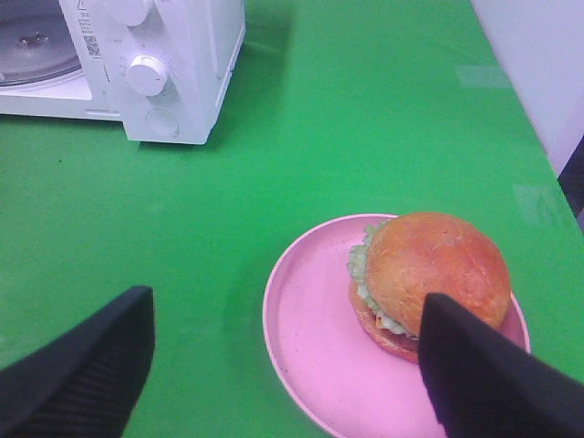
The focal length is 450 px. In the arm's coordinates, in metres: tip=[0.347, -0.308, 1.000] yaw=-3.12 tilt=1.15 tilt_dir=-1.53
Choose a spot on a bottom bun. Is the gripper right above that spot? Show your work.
Bottom bun: at (366, 317)
Going straight down, the gripper lands: below the picture
Offset right in the picture ≈ 0.052 m
Offset up in the picture ≈ 0.120 m
Picture right, in the arm's axes = (cos(yaw), sin(yaw)) = (cos(-3.12), sin(-3.12)) = (-1.000, -0.022)
Picture up, in the arm's axes = (-sin(yaw), cos(yaw)) = (0.022, -1.000)
Move = offset right * picture right + offset up * picture up = 0.052 * (-1.000, -0.022) + 0.120 * (0.022, -1.000) = (-0.049, -0.121) m
Goal = tip + move = (0.347, -0.308) + (-0.049, -0.121) = (0.298, -0.429) m
Length of the move = sqrt((-0.049)^2 + (-0.121)^2) = 0.131 m
Lined up (within 0.02 m)? 0.131 >= 0.02, so no
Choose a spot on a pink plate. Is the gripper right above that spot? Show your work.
Pink plate: at (356, 390)
Going straight down, the gripper lands: below the picture
Offset right in the picture ≈ 0.040 m
Offset up in the picture ≈ 0.077 m
Picture right, in the arm's axes = (cos(yaw), sin(yaw)) = (cos(-3.12), sin(-3.12)) = (-1.000, -0.022)
Picture up, in the arm's axes = (-sin(yaw), cos(yaw)) = (0.022, -1.000)
Move = offset right * picture right + offset up * picture up = 0.040 * (-1.000, -0.022) + 0.077 * (0.022, -1.000) = (-0.038, -0.078) m
Goal = tip + move = (0.347, -0.308) + (-0.038, -0.078) = (0.309, -0.386) m
Length of the move = sqrt((-0.038)^2 + (-0.078)^2) = 0.087 m
Lined up (within 0.02 m)? 0.087 >= 0.02, so no
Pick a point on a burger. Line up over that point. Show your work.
Burger: at (416, 255)
Going straight down, the gripper lands: below the picture
Offset right in the picture ≈ 0.081 m
Offset up in the picture ≈ 0.128 m
Picture right, in the arm's axes = (cos(yaw), sin(yaw)) = (cos(-3.12), sin(-3.12)) = (-1.000, -0.022)
Picture up, in the arm's axes = (-sin(yaw), cos(yaw)) = (0.022, -1.000)
Move = offset right * picture right + offset up * picture up = 0.081 * (-1.000, -0.022) + 0.128 * (0.022, -1.000) = (-0.078, -0.130) m
Goal = tip + move = (0.347, -0.308) + (-0.078, -0.130) = (0.269, -0.438) m
Length of the move = sqrt((-0.078)^2 + (-0.130)^2) = 0.152 m
Already lined up (within 0.02 m)? 0.152 >= 0.02, so no
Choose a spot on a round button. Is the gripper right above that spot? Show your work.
Round button: at (147, 77)
Going straight down, the gripper lands: below the picture
Offset right in the picture ≈ -0.138 m
Offset up in the picture ≈ 0.337 m
Picture right, in the arm's axes = (cos(yaw), sin(yaw)) = (cos(-3.12), sin(-3.12)) = (-1.000, -0.022)
Picture up, in the arm's axes = (-sin(yaw), cos(yaw)) = (0.022, -1.000)
Move = offset right * picture right + offset up * picture up = -0.138 * (-1.000, -0.022) + 0.337 * (0.022, -1.000) = (0.145, -0.334) m
Goal = tip + move = (0.347, -0.308) + (0.145, -0.334) = (0.492, -0.642) m
Length of the move = sqrt(0.145^2 + (-0.334)^2) = 0.364 m
Lined up (within 0.02 m)? 0.364 >= 0.02, so no
